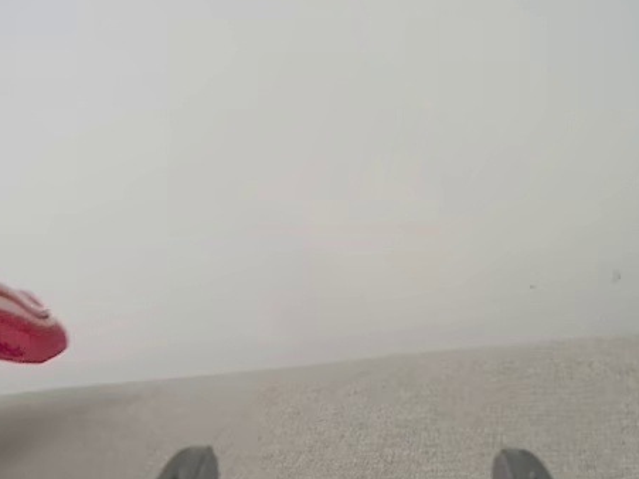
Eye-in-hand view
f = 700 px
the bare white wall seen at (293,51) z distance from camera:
0.522 meters
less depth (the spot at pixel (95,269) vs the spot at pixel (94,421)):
the spot at pixel (94,421)
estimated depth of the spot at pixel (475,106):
0.511 meters
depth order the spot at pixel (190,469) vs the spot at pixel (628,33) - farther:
the spot at pixel (628,33)
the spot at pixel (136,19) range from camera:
0.535 meters
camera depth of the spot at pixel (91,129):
0.570 meters
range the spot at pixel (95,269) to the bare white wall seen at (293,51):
0.252 meters
